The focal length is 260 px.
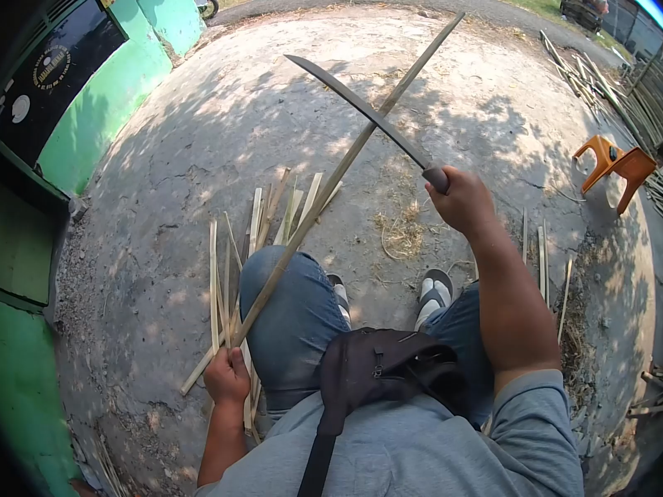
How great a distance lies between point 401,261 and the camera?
0.80 meters

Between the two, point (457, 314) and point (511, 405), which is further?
point (457, 314)

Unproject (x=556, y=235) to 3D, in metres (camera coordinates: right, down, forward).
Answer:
(0.887, -0.058, 0.719)

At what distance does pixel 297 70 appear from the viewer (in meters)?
1.25

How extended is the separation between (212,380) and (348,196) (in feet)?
2.40

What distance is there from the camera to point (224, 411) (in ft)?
1.15

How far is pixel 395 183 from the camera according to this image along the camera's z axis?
2.958ft

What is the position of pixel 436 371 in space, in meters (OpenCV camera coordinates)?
(0.144, 0.172, 0.305)

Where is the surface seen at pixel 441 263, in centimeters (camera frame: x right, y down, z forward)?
(36.1, 4.7, 78.2)

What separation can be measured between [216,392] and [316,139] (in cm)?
96.1

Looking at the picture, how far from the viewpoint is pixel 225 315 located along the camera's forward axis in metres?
0.75

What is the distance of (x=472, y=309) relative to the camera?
1.237 ft

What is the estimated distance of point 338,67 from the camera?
1194mm

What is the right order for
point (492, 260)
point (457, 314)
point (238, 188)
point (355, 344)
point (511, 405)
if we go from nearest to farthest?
point (511, 405) < point (492, 260) < point (355, 344) < point (457, 314) < point (238, 188)

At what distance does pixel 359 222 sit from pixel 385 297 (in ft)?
0.88

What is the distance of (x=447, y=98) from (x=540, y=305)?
1196mm

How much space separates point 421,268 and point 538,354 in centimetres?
56.1

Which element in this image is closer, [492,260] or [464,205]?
[492,260]

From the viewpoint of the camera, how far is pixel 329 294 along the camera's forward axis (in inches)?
17.33

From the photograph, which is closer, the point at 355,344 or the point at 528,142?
the point at 355,344

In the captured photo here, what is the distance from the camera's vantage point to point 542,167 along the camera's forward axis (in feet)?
2.70

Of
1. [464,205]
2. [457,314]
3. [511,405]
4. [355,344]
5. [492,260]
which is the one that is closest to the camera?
[511,405]

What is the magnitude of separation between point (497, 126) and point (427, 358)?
1.15 metres
